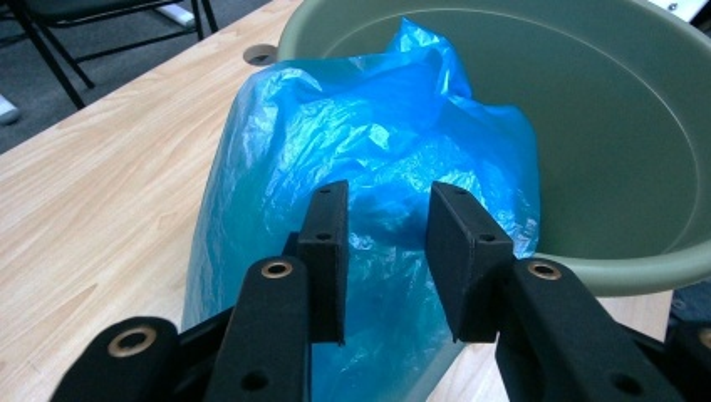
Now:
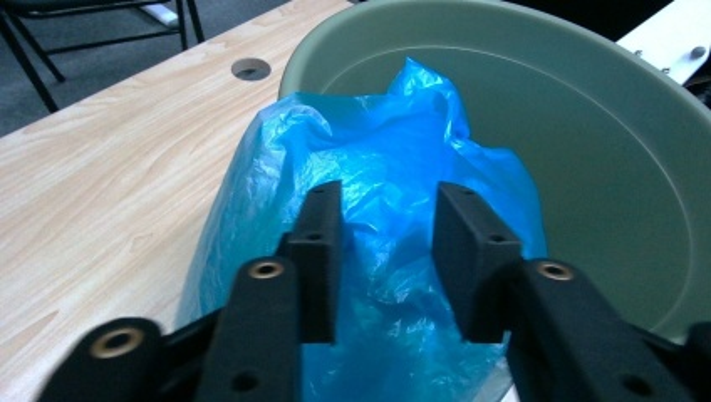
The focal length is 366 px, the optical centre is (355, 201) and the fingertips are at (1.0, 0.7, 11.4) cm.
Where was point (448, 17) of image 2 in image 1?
out of view
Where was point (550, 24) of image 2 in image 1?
out of view
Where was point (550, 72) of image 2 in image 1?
[554, 26]
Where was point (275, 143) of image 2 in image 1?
[268, 101]
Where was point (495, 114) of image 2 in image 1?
[499, 74]
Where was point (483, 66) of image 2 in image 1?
[485, 25]
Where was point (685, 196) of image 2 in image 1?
[694, 138]
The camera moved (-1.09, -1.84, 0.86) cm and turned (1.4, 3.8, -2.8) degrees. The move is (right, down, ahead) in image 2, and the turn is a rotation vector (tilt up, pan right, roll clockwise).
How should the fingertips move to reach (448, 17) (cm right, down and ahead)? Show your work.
Match in image 1: out of view, so can't triangulate
Depth by eye ≈ 22.8 cm
Right of the camera ≈ 5.9 cm
Down from the camera ≈ -11.6 cm
From the fingertips = (right, down, depth) - fingertips = (5.9, -11.6, 22.8) - (1.0, 0.7, 11.4) = (4.9, -12.3, 11.4) cm
Between the fingers? no
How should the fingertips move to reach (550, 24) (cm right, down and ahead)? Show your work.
Match in image 1: out of view, so can't triangulate
Depth by eye ≈ 22.4 cm
Right of the camera ≈ 12.1 cm
Down from the camera ≈ -11.0 cm
From the fingertips = (right, down, depth) - fingertips = (12.1, -11.0, 22.4) - (1.0, 0.7, 11.4) = (11.1, -11.7, 11.0) cm
Between the fingers? no
